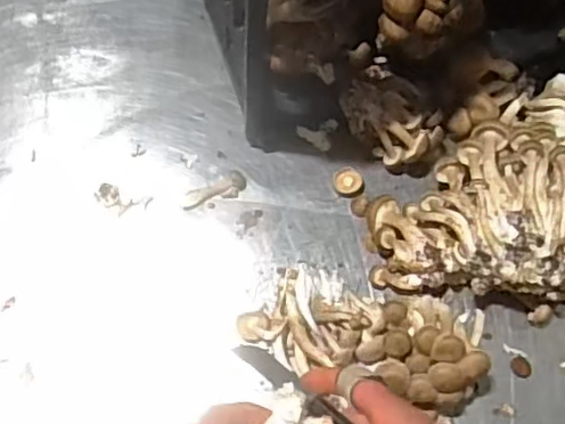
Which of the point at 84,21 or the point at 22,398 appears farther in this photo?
the point at 84,21

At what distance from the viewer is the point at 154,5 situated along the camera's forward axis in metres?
0.734

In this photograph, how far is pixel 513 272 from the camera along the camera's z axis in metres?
0.574

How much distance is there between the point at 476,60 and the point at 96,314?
425 millimetres

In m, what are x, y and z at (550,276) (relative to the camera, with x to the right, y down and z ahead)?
(0.221, 0.053, 0.573)

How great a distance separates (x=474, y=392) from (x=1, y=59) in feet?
1.896

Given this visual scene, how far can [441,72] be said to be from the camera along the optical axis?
65.5 centimetres

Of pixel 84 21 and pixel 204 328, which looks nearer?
pixel 204 328

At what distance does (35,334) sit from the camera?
0.610m

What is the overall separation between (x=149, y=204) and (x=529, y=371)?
382 mm

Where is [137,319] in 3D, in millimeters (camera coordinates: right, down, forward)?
(-134, 99, 620)

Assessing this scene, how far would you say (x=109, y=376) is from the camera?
606mm

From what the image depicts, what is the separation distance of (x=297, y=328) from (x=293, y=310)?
16mm

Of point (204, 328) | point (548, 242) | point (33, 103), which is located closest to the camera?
point (548, 242)

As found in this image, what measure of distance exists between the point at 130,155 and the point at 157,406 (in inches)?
9.55

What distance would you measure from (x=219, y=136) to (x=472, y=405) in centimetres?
34.7

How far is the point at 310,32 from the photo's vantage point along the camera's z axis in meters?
0.631

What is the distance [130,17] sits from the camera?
0.727 meters

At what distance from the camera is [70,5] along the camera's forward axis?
0.734 metres

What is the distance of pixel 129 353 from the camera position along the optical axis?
0.612 metres

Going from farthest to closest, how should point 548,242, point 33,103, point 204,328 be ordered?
point 33,103 > point 204,328 > point 548,242

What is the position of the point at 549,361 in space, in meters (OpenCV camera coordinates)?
(0.241, 0.135, 0.629)

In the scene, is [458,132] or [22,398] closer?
[22,398]
